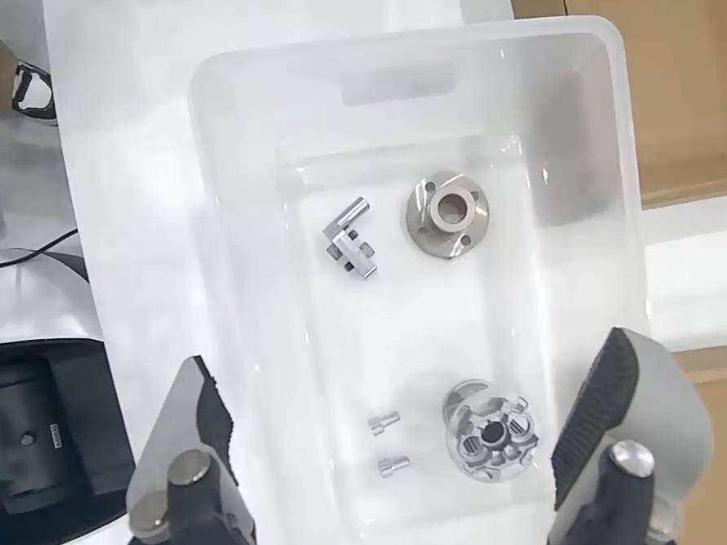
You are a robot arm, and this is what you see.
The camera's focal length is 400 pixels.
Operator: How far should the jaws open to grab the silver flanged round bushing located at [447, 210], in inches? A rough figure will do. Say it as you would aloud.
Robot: two inches
